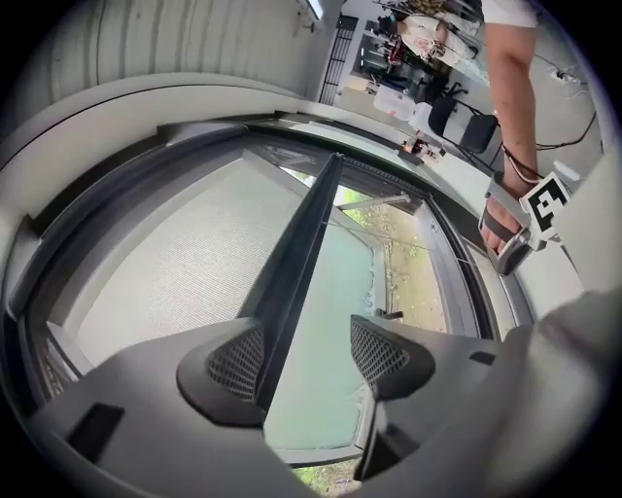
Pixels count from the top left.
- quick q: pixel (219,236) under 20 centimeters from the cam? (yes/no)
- no
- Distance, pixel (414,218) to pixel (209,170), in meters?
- 0.815 meters
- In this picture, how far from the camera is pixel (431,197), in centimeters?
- 44.6 centimeters
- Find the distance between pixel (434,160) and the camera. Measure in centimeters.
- 122.1 centimeters
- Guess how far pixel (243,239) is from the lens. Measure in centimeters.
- 37.6 centimeters
